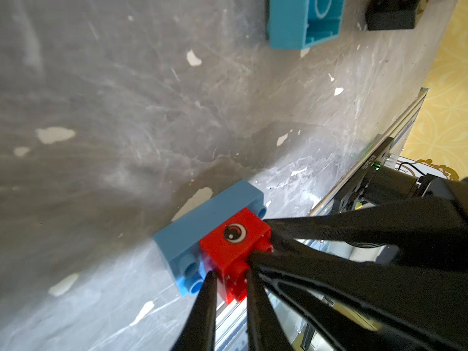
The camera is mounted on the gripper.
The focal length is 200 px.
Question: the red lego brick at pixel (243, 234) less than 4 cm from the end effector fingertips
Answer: Yep.

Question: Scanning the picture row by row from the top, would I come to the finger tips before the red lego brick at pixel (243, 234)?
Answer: Nope.

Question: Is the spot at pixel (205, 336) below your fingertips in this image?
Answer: Yep.

